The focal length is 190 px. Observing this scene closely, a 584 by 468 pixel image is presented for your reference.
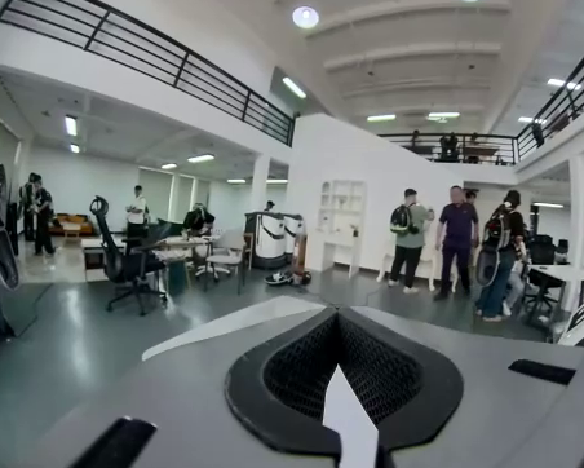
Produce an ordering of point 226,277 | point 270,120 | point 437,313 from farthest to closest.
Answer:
1. point 270,120
2. point 226,277
3. point 437,313

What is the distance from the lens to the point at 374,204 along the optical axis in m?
3.473

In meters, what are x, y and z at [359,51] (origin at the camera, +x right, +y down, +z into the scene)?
(1.661, -5.088, 3.846)

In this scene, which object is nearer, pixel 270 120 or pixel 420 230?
pixel 420 230

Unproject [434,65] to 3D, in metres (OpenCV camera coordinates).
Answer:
(3.793, -4.728, 3.326)

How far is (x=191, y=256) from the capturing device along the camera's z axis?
3.353 m

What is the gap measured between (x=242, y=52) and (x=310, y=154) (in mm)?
2653

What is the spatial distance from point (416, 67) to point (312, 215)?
533.0 centimetres

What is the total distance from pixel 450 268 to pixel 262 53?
5.682 metres

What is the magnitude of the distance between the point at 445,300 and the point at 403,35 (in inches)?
238.55

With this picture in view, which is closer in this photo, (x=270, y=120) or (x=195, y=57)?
(x=195, y=57)

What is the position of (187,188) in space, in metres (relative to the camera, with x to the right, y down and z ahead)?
(-3.984, -1.647, 7.101)

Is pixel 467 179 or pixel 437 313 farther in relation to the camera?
pixel 467 179

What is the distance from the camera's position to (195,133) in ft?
11.398

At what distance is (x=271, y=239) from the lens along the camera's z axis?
11.525ft

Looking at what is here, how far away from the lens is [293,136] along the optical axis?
4.405 m

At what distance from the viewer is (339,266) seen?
404.8 cm

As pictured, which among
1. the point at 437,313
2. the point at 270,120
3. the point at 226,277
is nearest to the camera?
the point at 437,313

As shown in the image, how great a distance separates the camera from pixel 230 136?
3242mm

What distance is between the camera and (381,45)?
11.338ft

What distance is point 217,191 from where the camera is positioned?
7.623 metres

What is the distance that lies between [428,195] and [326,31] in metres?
4.880

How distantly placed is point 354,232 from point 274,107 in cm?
335.9
